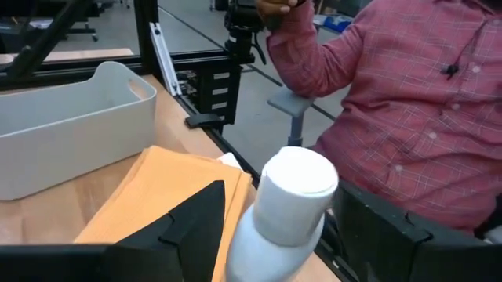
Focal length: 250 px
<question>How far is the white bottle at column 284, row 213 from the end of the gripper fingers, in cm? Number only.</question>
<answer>2.7</answer>
